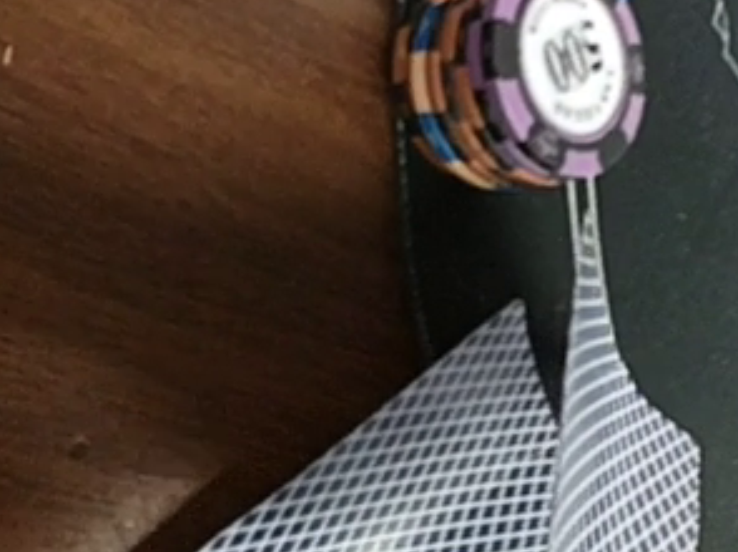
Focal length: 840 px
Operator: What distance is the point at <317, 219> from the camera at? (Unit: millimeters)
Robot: About 142 millimeters.
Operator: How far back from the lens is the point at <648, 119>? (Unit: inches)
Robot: Roughly 7.7 inches.
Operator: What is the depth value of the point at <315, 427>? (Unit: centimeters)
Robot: 14.2 centimeters, roughly.
